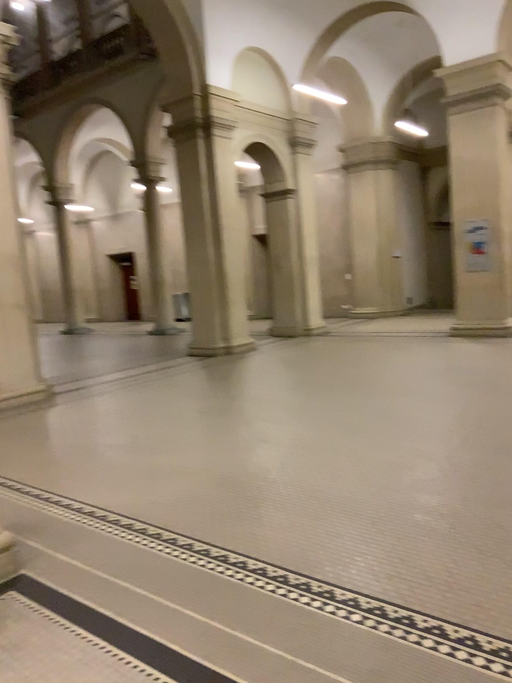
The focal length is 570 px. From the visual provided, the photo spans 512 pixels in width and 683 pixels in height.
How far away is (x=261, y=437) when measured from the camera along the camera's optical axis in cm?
489

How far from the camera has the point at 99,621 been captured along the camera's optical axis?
2.42 meters

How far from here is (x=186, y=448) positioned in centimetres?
474

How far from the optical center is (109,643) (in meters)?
2.27

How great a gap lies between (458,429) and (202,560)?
2636mm

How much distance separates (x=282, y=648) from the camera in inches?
85.3

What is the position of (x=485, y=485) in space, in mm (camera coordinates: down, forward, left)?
(942, 3523, -1433)

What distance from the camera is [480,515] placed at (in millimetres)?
3139

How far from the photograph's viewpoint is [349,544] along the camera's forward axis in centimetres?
292

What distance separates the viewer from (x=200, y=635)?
2275mm

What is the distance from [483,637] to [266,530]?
1.29 m

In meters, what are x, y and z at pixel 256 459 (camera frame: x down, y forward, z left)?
(0.97, 4.38, -0.01)

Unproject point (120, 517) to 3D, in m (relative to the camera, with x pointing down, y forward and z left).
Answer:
(1.13, 3.48, 0.83)

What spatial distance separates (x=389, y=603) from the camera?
2.38 m

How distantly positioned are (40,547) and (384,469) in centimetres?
225

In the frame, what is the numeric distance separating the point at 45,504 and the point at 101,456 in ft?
2.89
